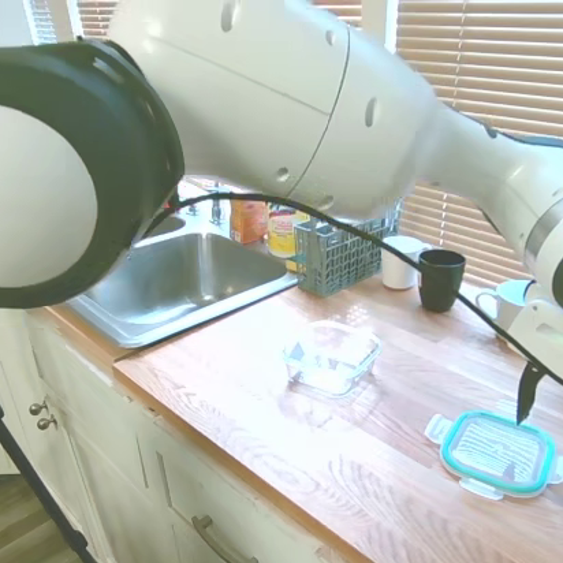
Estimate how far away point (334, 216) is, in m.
0.316
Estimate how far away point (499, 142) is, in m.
0.438
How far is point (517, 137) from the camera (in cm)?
46.5
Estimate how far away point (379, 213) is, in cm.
32.4
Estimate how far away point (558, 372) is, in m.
0.558
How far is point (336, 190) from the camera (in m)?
0.292
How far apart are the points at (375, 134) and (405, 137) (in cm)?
1.9
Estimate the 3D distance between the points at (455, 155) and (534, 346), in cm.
24.4
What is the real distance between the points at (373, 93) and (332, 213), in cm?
7.0
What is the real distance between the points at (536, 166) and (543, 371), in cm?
23.5
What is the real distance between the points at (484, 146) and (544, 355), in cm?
24.3
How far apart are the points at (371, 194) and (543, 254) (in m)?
0.177
